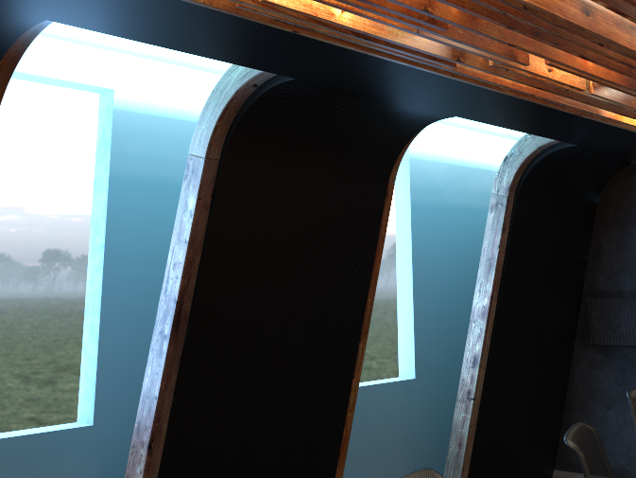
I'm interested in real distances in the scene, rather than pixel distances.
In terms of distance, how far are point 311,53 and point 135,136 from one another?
233 centimetres

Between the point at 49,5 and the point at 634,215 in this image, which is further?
the point at 634,215

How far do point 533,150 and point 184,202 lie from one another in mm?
3398

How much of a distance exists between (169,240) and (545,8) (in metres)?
3.84

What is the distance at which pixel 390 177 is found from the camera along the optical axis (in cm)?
620

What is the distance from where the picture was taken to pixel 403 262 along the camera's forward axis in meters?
8.28

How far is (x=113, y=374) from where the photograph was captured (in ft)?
19.5

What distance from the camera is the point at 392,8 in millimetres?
3062

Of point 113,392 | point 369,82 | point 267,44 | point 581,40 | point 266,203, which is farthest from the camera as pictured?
point 113,392

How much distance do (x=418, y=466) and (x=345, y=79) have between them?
15.0 ft

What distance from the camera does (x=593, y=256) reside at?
8.50 meters

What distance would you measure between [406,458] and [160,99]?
4.01 m

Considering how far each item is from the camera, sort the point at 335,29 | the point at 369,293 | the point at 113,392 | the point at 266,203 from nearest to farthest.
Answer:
the point at 335,29 < the point at 266,203 < the point at 113,392 < the point at 369,293

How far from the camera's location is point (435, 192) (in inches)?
336

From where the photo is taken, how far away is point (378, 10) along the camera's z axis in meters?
3.10

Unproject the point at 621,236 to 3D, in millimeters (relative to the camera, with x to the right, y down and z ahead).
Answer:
(3046, -13, 8286)

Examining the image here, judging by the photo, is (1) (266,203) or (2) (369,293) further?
(2) (369,293)

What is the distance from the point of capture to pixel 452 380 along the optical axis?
8545 millimetres

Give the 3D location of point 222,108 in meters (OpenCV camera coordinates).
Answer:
(-0.57, -0.77, 4.93)

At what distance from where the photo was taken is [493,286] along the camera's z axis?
745 cm

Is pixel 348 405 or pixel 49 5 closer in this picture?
pixel 49 5

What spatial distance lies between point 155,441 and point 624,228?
16.9 feet

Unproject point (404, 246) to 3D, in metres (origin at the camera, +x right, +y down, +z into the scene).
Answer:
(0.86, 0.07, 8.28)
